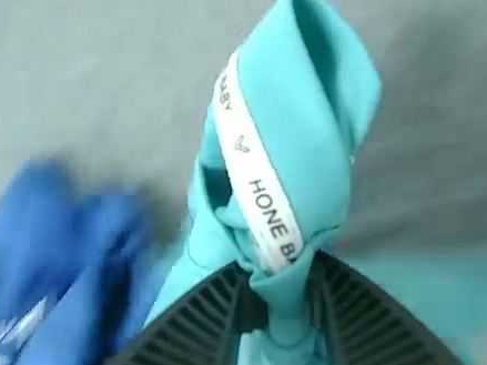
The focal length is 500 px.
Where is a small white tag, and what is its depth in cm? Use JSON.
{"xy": [259, 191], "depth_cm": 11.4}
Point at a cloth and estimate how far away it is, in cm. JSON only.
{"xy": [63, 280], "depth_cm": 31.3}
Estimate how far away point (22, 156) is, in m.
0.399
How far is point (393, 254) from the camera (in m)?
0.295
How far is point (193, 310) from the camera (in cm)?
10.6
